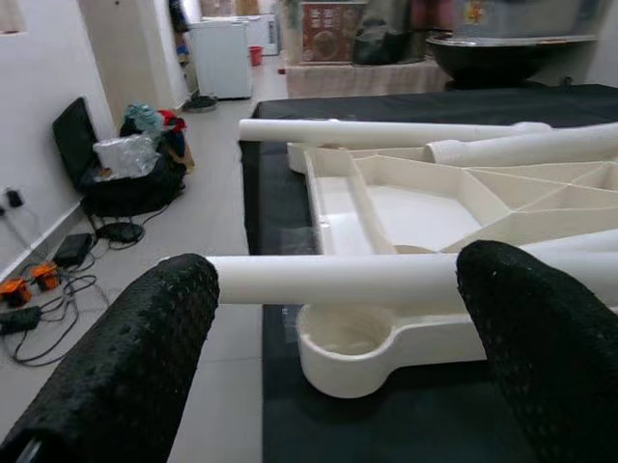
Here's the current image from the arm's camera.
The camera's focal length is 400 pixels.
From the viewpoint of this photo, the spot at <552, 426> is 6.7 cm away.
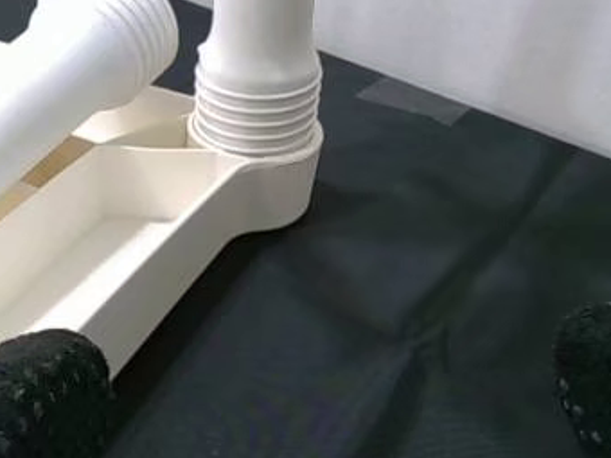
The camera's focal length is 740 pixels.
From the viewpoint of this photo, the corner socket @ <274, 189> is 29.8 cm away.
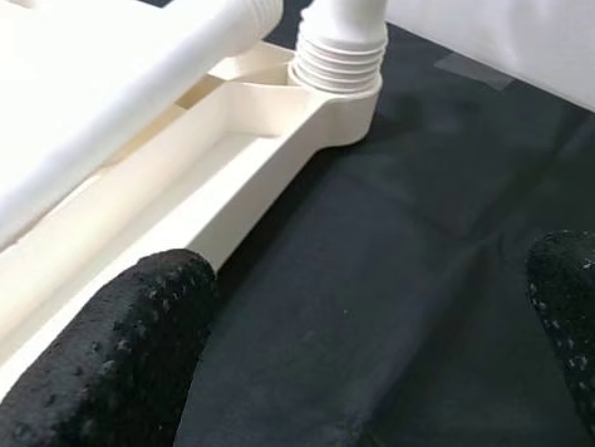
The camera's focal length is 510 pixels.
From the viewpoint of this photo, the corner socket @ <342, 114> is 28.7 cm away.
